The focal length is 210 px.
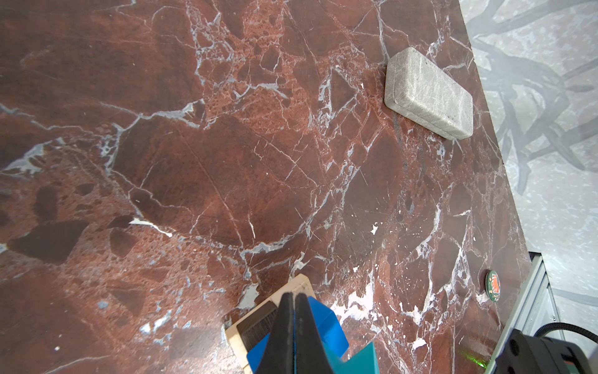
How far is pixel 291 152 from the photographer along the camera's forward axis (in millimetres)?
207

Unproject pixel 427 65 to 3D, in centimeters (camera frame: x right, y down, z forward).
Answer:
(16.7, -14.5, 27.1)

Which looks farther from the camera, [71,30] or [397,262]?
[397,262]

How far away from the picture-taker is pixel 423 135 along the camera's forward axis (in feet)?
1.04

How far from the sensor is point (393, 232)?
268 mm

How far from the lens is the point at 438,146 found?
334mm

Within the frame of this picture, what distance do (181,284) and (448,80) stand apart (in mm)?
389

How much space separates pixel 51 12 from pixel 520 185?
765mm

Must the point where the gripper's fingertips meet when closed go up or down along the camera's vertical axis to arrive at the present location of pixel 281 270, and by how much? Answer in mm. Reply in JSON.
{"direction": "down", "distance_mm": 21}

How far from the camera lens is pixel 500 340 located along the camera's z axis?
1.225 feet

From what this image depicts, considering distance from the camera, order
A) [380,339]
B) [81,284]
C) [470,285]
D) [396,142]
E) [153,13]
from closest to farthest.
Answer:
1. [81,284]
2. [153,13]
3. [380,339]
4. [396,142]
5. [470,285]

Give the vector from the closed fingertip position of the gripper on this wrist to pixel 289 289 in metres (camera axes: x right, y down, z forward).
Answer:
(-0.006, 0.027, 0.075)

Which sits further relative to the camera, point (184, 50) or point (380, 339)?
point (380, 339)

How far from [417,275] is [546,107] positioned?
433 mm

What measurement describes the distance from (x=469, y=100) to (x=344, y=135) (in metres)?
0.23

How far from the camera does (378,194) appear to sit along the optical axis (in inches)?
10.25

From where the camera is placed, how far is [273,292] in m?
0.19

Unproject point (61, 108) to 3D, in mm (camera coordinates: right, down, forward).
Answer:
(-149, -46, 132)

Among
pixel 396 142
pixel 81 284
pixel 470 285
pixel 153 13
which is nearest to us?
pixel 81 284

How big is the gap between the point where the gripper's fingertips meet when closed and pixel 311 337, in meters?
0.03

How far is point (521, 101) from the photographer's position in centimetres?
43.4

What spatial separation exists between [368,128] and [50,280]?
296 millimetres

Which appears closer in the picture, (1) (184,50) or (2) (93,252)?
(2) (93,252)

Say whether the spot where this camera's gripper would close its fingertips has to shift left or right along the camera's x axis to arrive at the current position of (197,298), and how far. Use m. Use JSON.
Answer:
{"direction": "left", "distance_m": 0.075}

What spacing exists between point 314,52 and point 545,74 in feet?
1.58

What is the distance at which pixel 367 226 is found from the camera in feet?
0.81

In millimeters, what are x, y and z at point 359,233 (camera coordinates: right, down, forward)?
(70, 50, 240)
